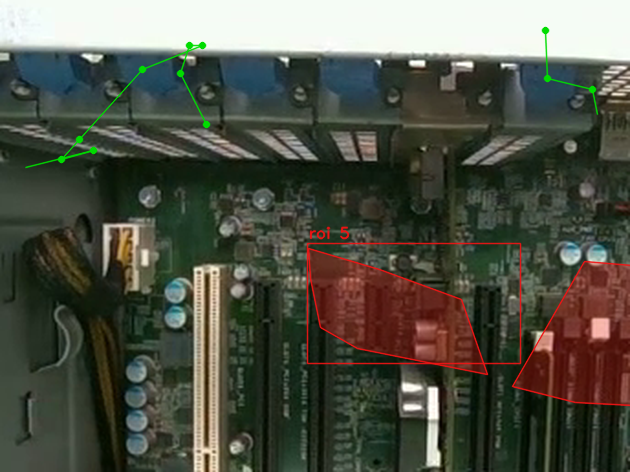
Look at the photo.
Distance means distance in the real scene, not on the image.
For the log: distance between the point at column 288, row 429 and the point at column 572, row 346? approximately 11.1 cm
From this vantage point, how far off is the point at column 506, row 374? approximately 26.5 cm
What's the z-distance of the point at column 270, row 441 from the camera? approximately 27.0 cm
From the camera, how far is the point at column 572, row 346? approximately 25.2 cm
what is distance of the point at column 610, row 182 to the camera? approximately 26.1 cm
